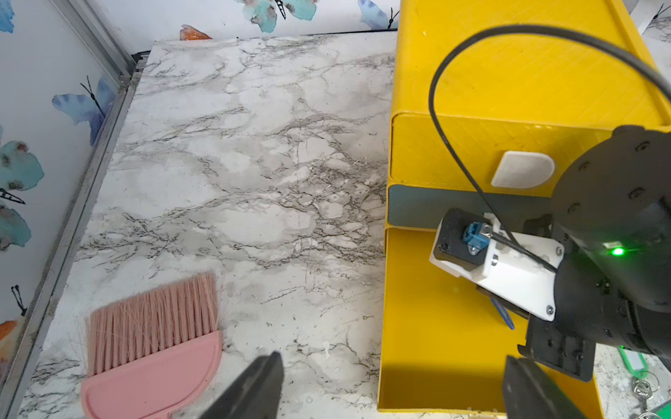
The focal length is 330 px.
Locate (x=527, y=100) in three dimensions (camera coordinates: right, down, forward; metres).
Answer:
(0.123, -0.065, 0.186)

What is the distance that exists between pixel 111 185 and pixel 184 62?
226mm

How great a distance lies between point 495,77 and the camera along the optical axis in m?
0.198

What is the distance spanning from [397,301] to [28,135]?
1.652 feet

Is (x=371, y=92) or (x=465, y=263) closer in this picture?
(x=465, y=263)

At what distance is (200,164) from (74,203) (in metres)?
0.197

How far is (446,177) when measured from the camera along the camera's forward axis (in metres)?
0.234

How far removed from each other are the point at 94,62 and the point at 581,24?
66.7 centimetres

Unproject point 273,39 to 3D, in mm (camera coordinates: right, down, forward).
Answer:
(-104, -283, 586)

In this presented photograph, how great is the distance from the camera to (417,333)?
0.339m

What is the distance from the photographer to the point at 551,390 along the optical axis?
72mm

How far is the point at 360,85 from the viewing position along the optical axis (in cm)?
51.6

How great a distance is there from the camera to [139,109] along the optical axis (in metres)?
0.534

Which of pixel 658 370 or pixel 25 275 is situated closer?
pixel 658 370

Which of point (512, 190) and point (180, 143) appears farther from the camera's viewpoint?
point (180, 143)

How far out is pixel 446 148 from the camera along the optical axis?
208 millimetres

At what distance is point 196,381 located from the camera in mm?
351

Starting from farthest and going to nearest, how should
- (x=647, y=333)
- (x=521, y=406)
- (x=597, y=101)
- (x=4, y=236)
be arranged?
(x=4, y=236) > (x=597, y=101) > (x=647, y=333) > (x=521, y=406)

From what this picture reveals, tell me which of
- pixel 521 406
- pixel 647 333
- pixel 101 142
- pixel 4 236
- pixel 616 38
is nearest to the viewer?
pixel 521 406

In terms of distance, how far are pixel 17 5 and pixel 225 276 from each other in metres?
0.421

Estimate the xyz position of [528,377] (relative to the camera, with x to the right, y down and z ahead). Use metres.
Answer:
(0.048, 0.039, 0.076)

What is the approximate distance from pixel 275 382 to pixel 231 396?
0.061 ft

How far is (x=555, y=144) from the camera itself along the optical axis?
0.608 feet
